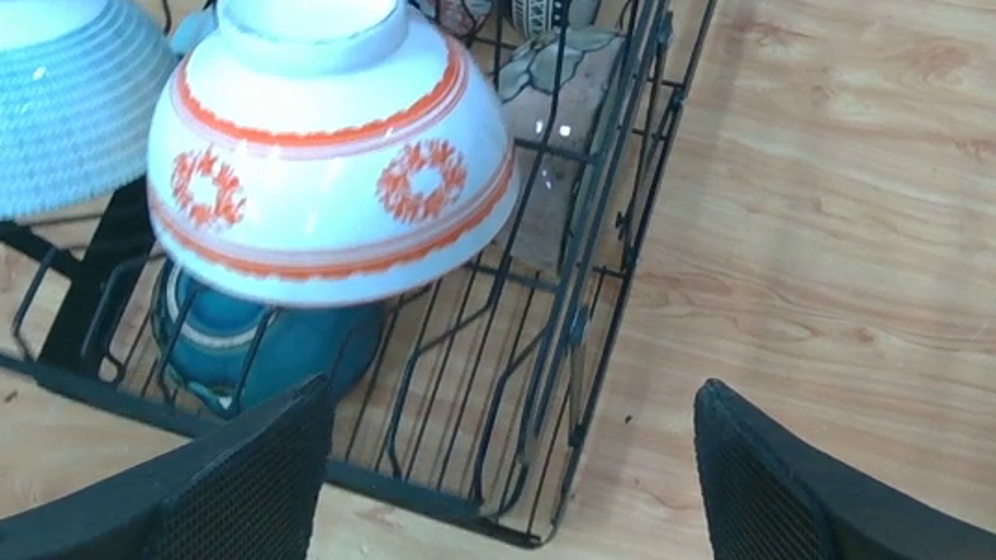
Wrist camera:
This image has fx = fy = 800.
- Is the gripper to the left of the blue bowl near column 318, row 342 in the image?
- no
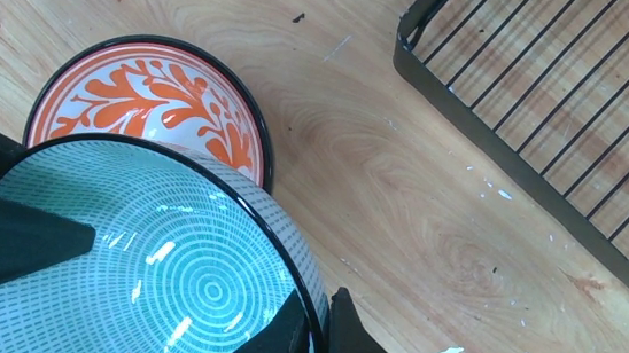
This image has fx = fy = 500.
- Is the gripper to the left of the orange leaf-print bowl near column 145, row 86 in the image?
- no
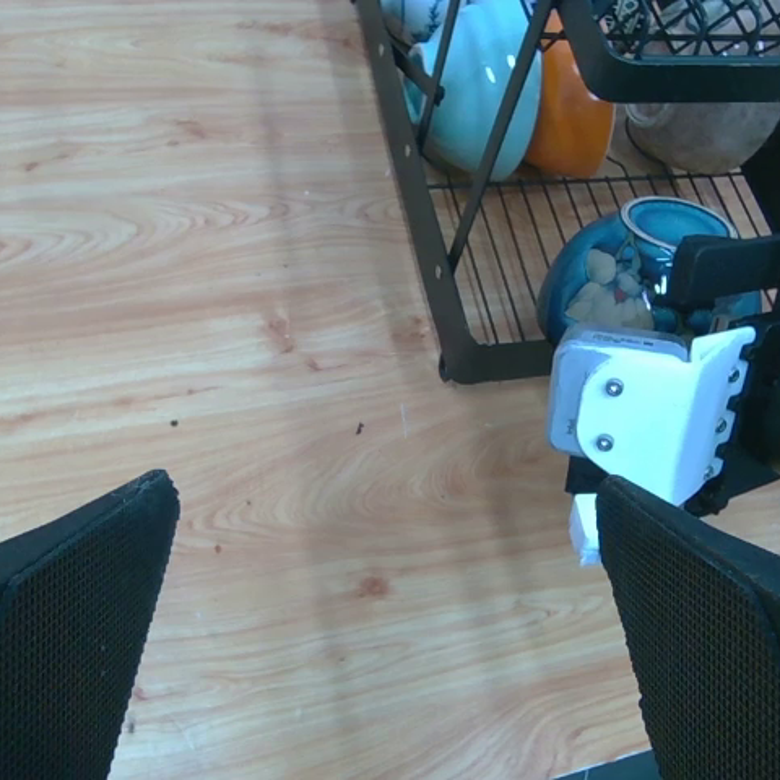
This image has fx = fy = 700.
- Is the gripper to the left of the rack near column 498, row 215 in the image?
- yes
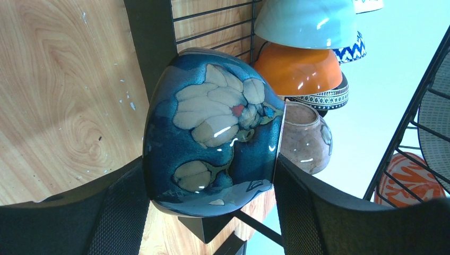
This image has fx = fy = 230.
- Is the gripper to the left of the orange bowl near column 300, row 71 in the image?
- yes
